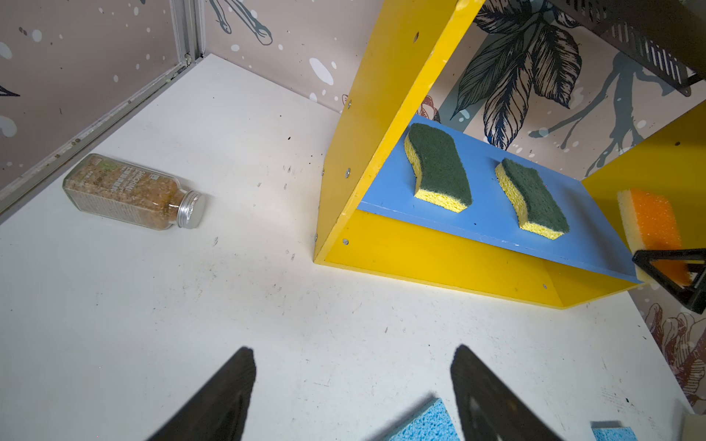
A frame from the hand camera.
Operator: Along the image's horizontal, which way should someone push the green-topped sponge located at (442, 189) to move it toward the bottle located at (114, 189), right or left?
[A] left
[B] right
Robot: A
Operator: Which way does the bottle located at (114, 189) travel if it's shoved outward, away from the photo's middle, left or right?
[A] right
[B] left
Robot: B
